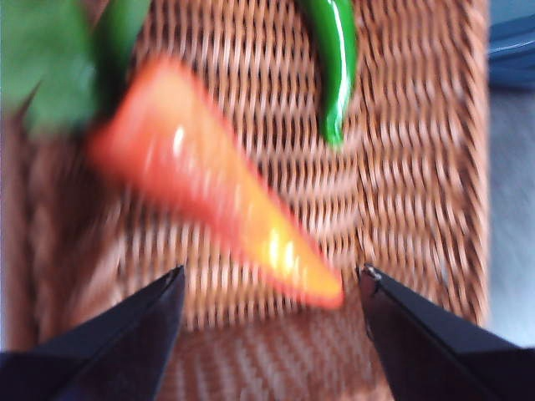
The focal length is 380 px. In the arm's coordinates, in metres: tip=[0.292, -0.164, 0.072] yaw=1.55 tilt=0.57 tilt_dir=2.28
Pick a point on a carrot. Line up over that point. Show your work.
Carrot: at (210, 189)
Where the gripper would land: (273, 277)
Error right in the image ≈ -0.021 m
Error up in the image ≈ 0.031 m
Image right, in the arm's axes = (cos(yaw), sin(yaw)) = (cos(1.55), sin(1.55)) = (0.021, 1.000)
Image up, in the arm's axes = (-sin(yaw), cos(yaw)) = (-1.000, 0.021)
Move = error right × image right + error up × image up = -0.021 × (0.021, 1.000) + 0.031 × (-1.000, 0.021) = (-0.031, -0.020) m
Goal = tip + move = (0.292, -0.164) + (-0.031, -0.020) = (0.261, -0.184) m
Distance to move = √((-0.031)² + (-0.020)²) = 0.037 m
Lined up to begin with (within 0.02 m)? 0.037 ≥ 0.02, so no
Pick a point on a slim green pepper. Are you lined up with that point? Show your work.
Slim green pepper: at (335, 67)
Where the gripper would land: (273, 277)
Error right in the image ≈ 0.054 m
Error up in the image ≈ 0.095 m
Image right, in the arm's axes = (cos(yaw), sin(yaw)) = (cos(1.55), sin(1.55)) = (0.021, 1.000)
Image up, in the arm's axes = (-sin(yaw), cos(yaw)) = (-1.000, 0.021)
Move = error right × image right + error up × image up = 0.054 × (0.021, 1.000) + 0.095 × (-1.000, 0.021) = (-0.094, 0.056) m
Goal = tip + move = (0.292, -0.164) + (-0.094, 0.056) = (0.198, -0.108) m
Distance to move = √((-0.094)² + 0.056²) = 0.109 m
Lined up (within 0.02 m)? 0.109 ≥ 0.02, so no
